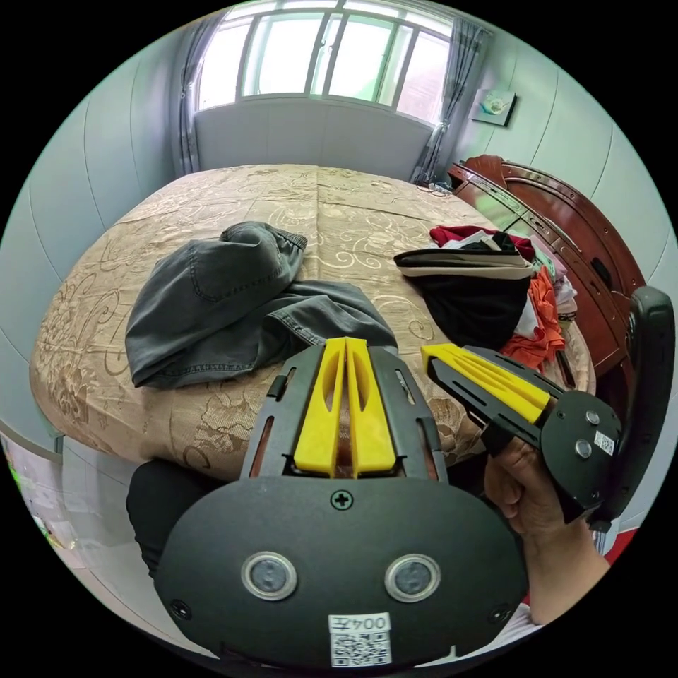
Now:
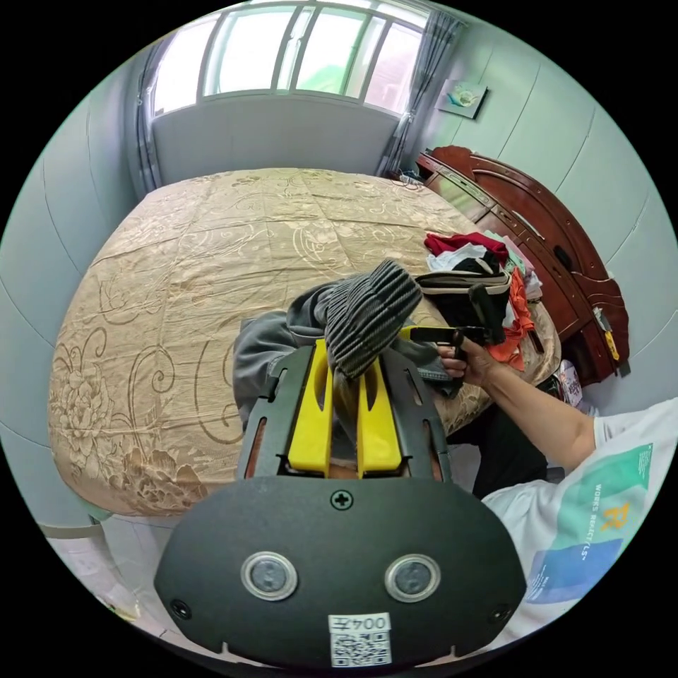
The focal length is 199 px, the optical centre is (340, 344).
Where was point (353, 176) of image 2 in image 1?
[374, 177]
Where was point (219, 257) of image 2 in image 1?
[196, 225]
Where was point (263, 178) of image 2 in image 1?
[279, 171]
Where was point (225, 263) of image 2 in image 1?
[197, 230]
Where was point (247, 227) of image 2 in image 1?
[235, 203]
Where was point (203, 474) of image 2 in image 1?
[90, 397]
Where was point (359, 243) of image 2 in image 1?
[343, 222]
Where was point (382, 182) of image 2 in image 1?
[405, 185]
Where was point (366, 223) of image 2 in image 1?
[363, 209]
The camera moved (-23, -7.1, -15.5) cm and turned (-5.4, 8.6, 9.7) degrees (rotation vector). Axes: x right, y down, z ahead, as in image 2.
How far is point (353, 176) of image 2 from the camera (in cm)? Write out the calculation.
Match in image 1: (374, 177)
Lens distortion: too large to triangulate
Estimated depth ≈ 120.2 cm
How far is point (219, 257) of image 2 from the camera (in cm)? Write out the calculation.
Match in image 1: (196, 225)
Lens distortion: too large to triangulate
Estimated depth ≈ 53.5 cm
